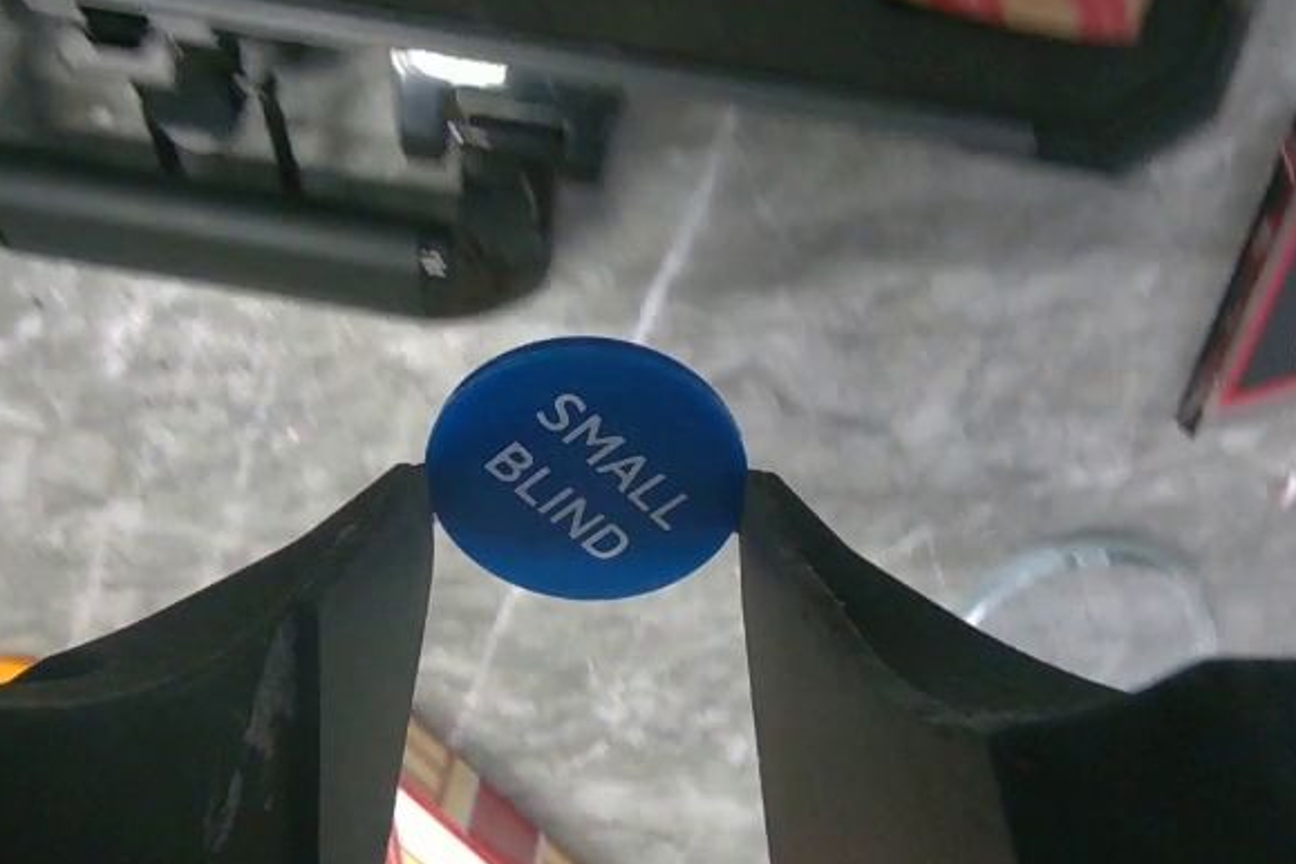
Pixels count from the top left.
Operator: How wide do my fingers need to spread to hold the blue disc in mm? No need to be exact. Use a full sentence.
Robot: Measured across, the blue disc comes to 46 mm.
